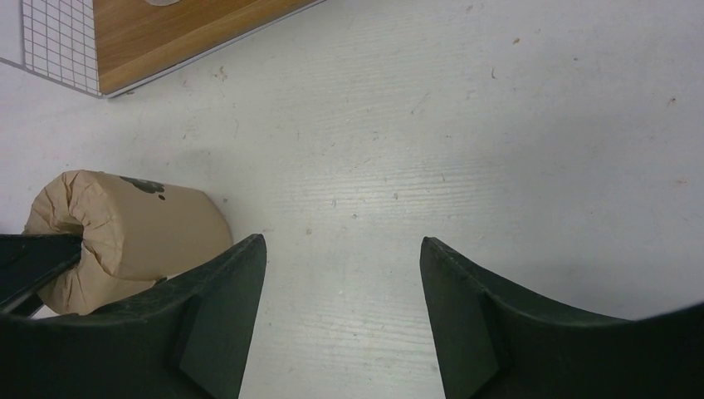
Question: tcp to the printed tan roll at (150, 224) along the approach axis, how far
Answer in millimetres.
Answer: 71 millimetres

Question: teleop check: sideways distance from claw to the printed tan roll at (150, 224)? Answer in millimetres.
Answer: 141 millimetres left

